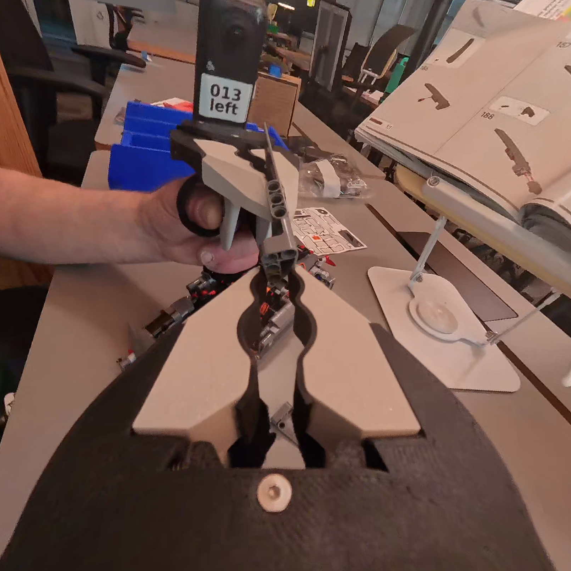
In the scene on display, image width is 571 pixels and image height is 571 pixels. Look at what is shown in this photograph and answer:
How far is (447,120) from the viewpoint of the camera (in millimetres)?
354

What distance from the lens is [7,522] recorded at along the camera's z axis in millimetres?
180

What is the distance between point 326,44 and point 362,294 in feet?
5.198

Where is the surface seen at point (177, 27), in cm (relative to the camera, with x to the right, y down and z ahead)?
(-83.3, -197.0, 224.2)

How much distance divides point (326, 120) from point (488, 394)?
2.722 metres

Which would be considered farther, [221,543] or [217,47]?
[217,47]

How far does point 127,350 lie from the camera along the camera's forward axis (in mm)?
289

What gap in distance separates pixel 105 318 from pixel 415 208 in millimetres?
732

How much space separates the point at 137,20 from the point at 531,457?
9.542 feet

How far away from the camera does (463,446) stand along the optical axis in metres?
0.060

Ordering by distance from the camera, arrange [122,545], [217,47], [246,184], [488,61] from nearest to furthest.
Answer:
[122,545], [246,184], [217,47], [488,61]

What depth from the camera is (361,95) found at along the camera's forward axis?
8.453ft

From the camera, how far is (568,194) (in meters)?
0.253

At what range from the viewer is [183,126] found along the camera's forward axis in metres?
0.206

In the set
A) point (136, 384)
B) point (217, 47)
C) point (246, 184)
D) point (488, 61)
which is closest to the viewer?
point (136, 384)

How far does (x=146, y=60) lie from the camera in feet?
4.250

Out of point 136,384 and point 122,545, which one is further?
point 136,384

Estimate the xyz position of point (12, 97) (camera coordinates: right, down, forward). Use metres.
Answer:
(-0.513, -0.351, 0.534)

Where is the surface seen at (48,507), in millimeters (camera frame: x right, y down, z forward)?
(-42, 39, 48)

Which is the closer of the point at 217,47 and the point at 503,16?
the point at 217,47

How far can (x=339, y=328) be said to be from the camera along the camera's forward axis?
0.093 m

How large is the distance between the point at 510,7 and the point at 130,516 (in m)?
0.563

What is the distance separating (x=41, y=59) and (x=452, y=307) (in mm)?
1442
